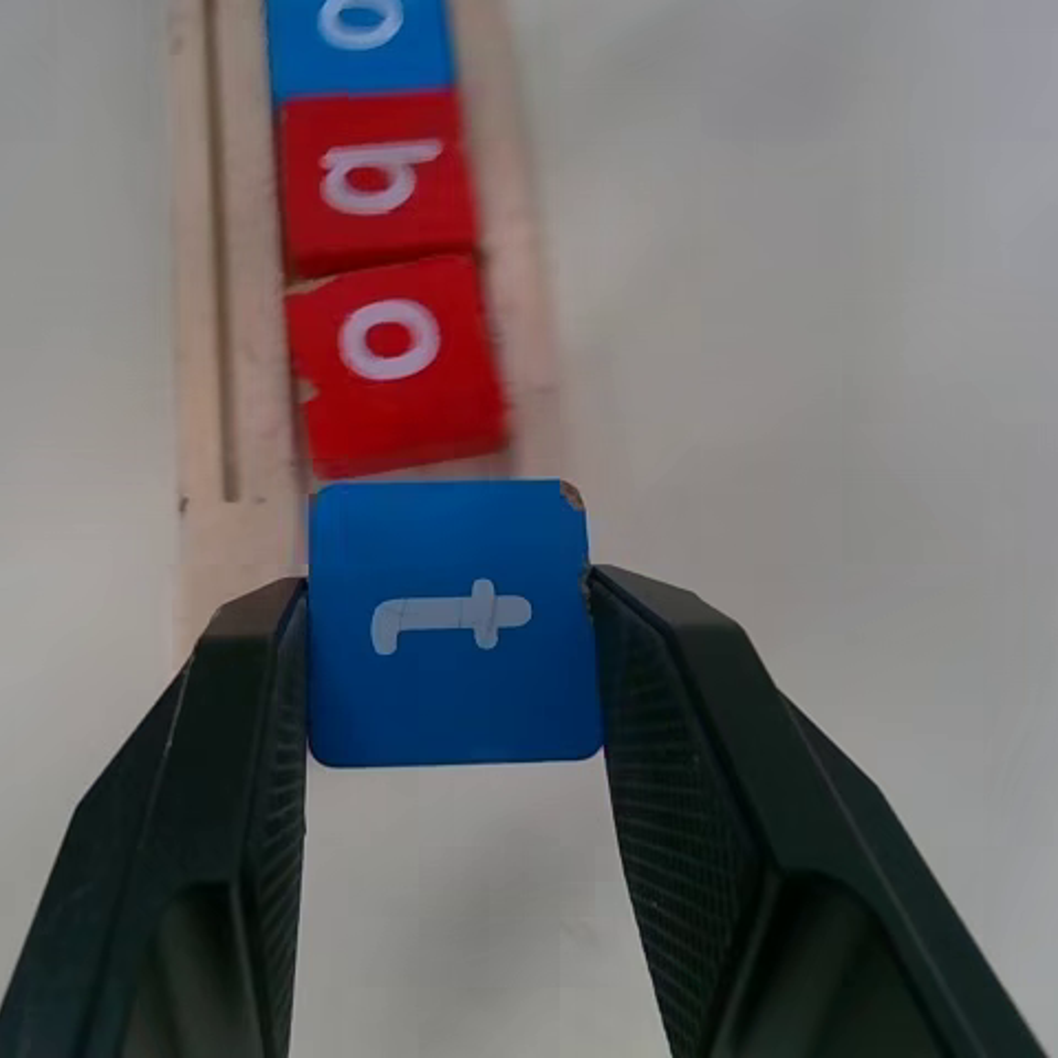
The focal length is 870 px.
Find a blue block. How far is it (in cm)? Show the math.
Pixel: (450, 622)
Edge pixels: (451, 484), (455, 761)
Size in pixels = sqrt((455 - 451)^2 + (761 - 484)^2) = 277 px
Physical size ≈ 3.1 cm
Distance from the camera = focal length * physical size / size in pixels = 870 * 3.1 / 277 = 9.7 cm
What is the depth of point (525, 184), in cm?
14.9
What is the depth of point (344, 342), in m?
0.130
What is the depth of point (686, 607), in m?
0.081
